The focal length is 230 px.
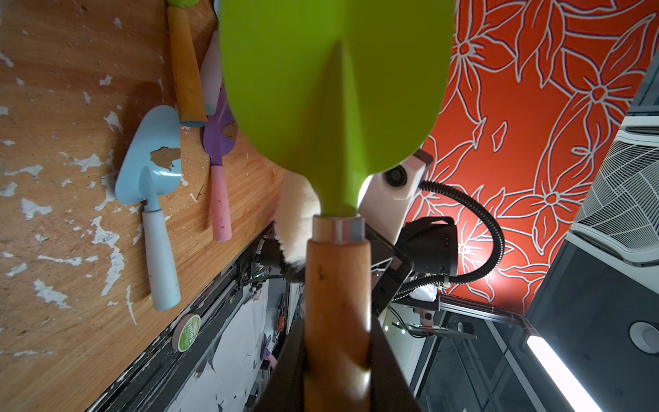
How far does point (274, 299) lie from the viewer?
78.0cm

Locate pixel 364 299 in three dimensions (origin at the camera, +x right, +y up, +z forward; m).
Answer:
(0.011, -0.031, 0.077)

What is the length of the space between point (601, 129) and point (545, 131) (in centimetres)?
14.1

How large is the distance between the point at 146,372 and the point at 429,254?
0.366 metres

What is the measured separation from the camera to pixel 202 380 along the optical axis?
0.405m

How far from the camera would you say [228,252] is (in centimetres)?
42.2

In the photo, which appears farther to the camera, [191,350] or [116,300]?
[191,350]

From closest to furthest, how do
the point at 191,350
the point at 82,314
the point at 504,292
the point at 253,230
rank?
the point at 82,314
the point at 191,350
the point at 253,230
the point at 504,292

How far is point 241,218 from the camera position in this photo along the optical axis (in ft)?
1.488

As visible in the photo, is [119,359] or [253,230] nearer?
[119,359]

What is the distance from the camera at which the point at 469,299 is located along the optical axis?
2.883 ft

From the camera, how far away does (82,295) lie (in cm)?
19.3

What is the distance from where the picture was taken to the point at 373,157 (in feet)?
0.278

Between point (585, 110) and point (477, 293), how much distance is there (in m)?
0.629

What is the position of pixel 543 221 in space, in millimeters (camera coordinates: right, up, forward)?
(686, -67, 751)

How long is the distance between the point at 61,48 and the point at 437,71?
0.773 feet

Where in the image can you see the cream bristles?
(296, 217)

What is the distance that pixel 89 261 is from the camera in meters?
0.194
